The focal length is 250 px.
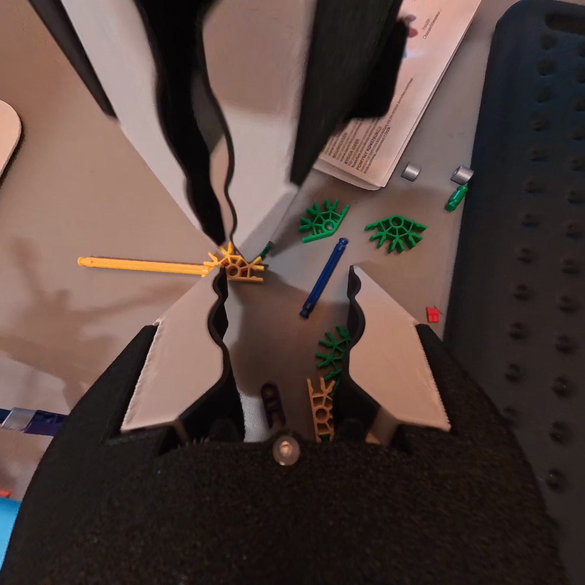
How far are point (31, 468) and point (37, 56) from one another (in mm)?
288

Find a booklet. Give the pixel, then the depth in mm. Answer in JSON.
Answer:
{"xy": [396, 126], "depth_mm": 155}

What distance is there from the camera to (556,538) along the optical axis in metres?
0.111

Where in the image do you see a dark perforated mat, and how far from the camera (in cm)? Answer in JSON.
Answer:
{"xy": [522, 284], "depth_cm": 13.4}

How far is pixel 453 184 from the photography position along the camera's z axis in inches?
6.54

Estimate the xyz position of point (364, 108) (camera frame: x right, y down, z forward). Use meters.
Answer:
(0.020, -0.052, 0.069)

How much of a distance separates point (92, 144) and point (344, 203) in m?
0.183

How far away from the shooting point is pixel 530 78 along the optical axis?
6.22 inches

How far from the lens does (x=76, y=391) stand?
0.144 m

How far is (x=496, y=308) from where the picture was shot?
13.2 cm

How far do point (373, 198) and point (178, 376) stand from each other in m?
0.155

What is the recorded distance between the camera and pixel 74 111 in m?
0.179

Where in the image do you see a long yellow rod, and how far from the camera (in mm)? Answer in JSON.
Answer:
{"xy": [142, 263], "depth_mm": 153}

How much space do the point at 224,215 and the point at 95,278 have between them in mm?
91

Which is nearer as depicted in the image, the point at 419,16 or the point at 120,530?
the point at 120,530

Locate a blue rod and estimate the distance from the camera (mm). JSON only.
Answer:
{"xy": [324, 278], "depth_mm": 151}

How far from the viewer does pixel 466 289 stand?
0.143 m

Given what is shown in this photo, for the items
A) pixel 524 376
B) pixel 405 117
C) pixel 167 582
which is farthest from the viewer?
pixel 405 117

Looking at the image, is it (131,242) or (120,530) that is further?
(131,242)

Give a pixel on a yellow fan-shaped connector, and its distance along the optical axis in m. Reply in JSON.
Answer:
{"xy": [238, 268], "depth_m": 0.151}

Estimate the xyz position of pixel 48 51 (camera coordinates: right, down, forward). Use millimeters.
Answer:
(-187, -185, 189)

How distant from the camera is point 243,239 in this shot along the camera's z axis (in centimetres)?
10.5
